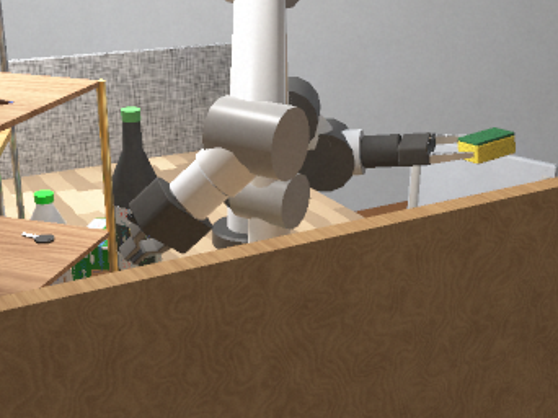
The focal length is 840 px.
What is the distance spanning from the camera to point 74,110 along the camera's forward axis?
1955mm

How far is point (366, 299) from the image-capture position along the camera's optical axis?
667 mm

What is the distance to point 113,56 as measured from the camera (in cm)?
196.3

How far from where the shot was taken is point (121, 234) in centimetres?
136.4

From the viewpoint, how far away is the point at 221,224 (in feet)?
5.234

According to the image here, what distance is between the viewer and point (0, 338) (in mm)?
517

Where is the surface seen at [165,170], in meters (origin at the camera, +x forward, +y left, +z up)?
(2.002, 0.267, 0.090)

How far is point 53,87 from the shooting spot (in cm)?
100.7

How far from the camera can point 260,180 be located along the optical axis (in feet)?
4.272

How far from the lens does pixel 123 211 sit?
53.04 inches

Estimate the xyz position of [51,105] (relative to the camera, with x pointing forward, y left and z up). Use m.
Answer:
(0.940, 0.250, 0.114)
